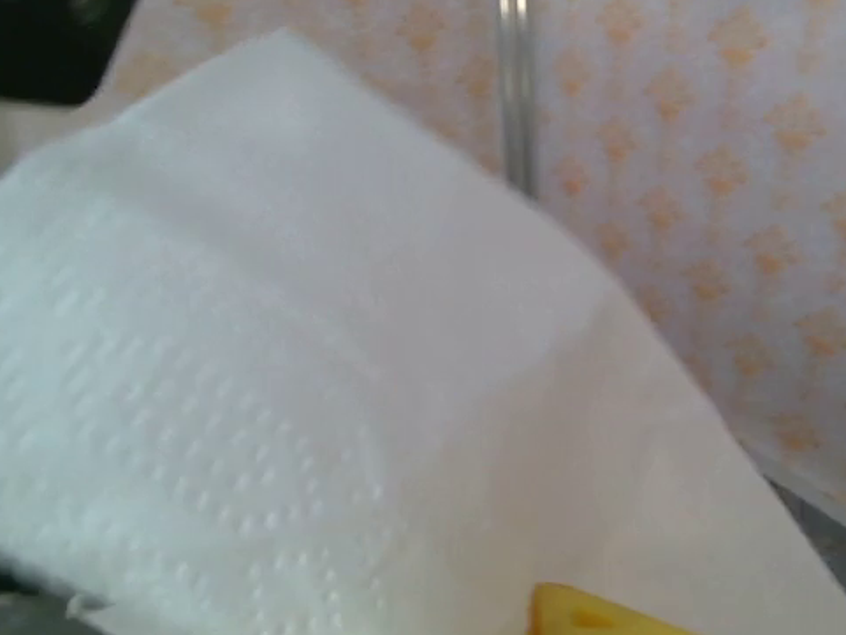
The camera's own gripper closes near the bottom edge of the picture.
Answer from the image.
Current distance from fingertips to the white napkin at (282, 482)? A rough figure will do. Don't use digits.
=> Forty-three millimetres.
